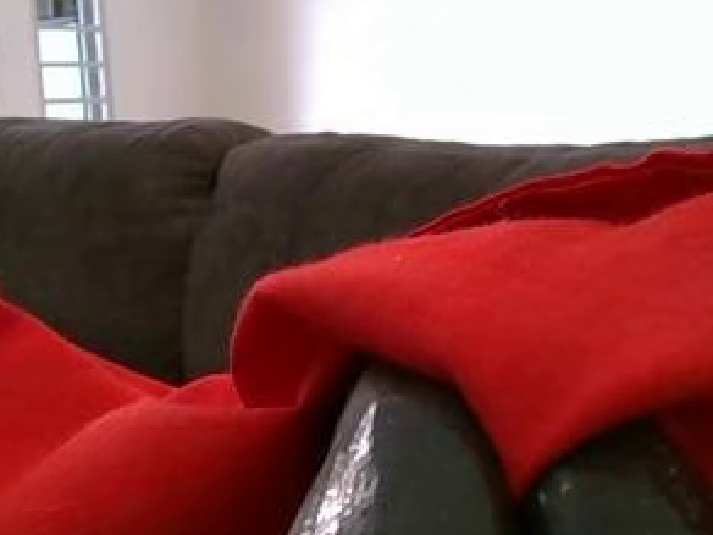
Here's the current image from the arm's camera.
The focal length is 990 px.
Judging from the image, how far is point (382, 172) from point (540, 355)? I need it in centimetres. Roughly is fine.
About 64 cm
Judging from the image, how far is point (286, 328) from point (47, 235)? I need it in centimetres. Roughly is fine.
About 81 cm
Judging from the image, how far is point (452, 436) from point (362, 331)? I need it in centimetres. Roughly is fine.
About 2 cm
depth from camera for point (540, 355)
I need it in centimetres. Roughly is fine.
About 7 cm
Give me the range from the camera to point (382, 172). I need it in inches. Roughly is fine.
About 28 in
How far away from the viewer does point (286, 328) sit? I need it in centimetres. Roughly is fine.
About 9 cm
